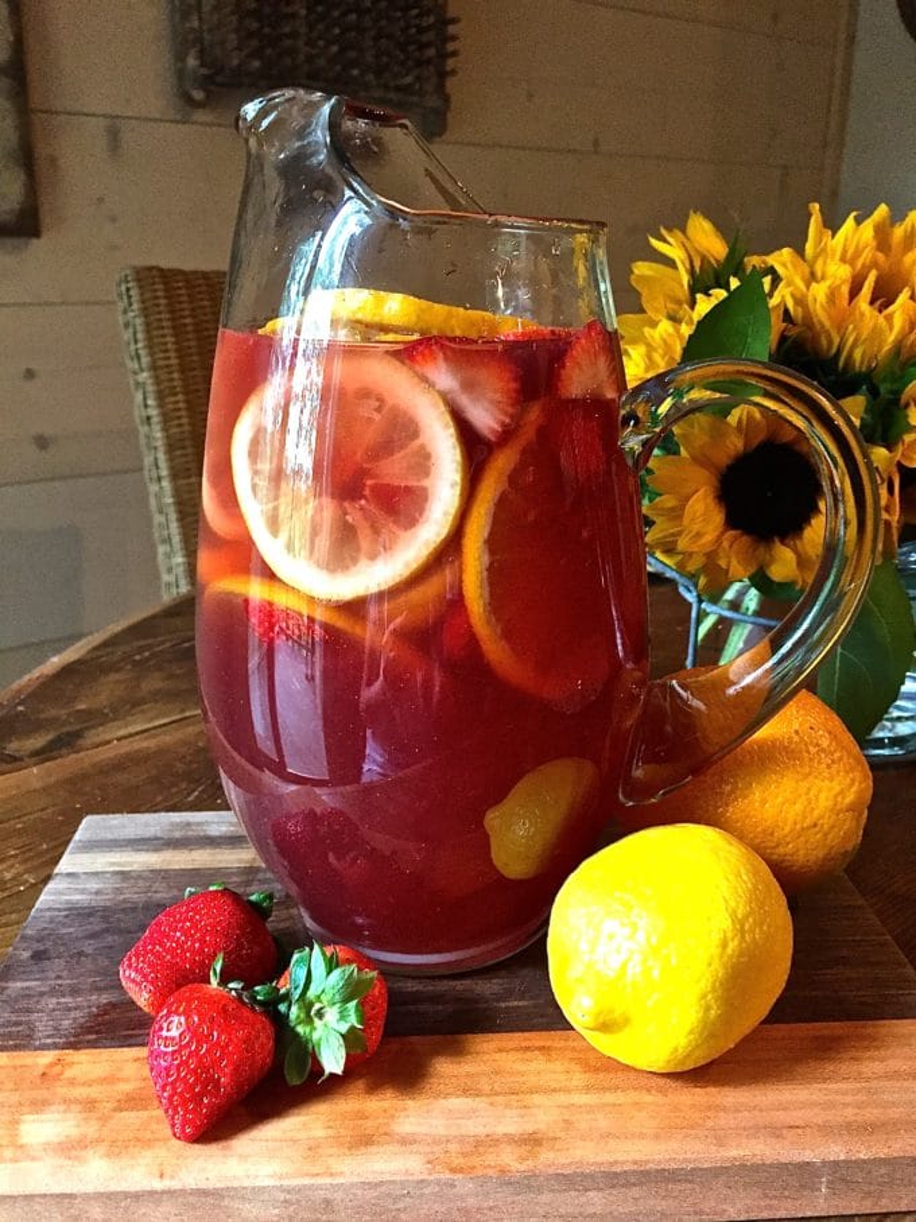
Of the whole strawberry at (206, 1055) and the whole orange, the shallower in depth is the whole strawberry.
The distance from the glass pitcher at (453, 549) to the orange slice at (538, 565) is 2.7 cm.
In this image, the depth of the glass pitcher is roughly 44.4 cm.
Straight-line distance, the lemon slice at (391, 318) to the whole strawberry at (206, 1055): 19.8 cm.
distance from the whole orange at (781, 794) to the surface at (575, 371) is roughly 14.6 cm
